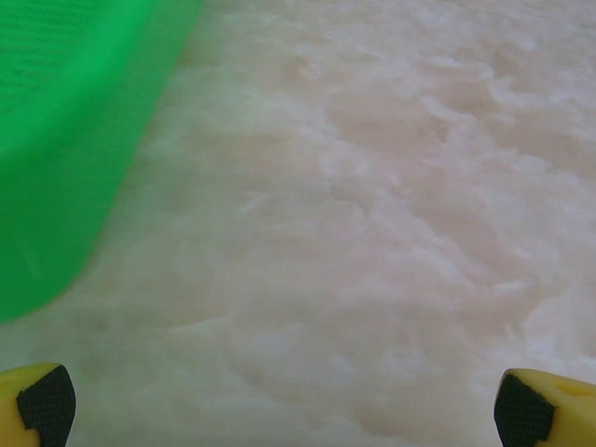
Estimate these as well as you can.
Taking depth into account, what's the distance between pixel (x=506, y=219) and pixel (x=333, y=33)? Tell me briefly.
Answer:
~7.1 in
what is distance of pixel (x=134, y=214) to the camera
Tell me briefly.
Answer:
Depth: 7.4 in.
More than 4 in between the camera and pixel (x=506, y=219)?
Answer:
yes
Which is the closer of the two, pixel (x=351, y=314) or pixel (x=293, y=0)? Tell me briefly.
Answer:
Looks like pixel (x=351, y=314).
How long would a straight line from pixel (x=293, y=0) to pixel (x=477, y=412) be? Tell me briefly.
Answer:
Estimated: 12.0 in.
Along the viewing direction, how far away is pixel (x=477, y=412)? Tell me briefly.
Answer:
Roughly 5.9 in.
